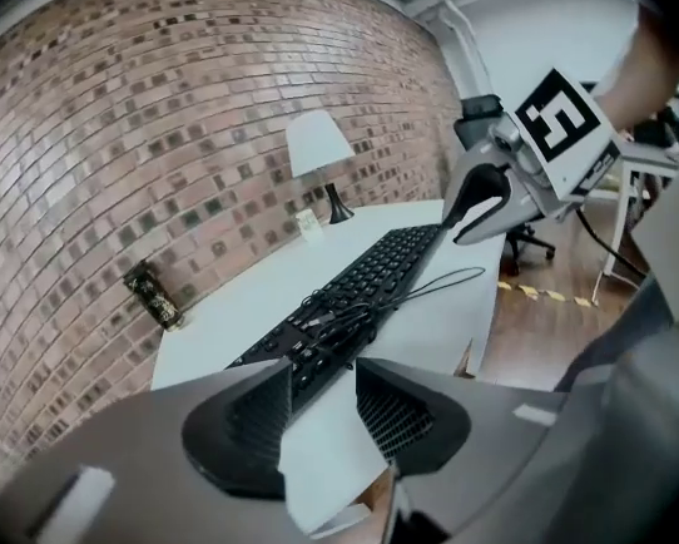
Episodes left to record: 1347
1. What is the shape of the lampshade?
The lampshade is a tapered cone with a flat top, wider at the bottom than at the top.
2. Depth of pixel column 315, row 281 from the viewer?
14.1 in
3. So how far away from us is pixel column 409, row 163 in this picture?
42.9 in
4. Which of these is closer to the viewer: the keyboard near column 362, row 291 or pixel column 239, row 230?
the keyboard near column 362, row 291
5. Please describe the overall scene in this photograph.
A white table stands beside a brick wall and holds a black keyboard with a tangled dark cable lying on it, a lamp with a white shade and a dark patterned container. Gripper jaws are visible in the foreground, and another gripper bearing a black-and-white square marker is at the upper right. The background shows a wooden floor with striped markings and some office furniture.
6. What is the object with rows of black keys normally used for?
Typing on a computer
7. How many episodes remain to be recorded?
1347 episodes
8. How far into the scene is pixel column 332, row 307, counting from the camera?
9.3 in
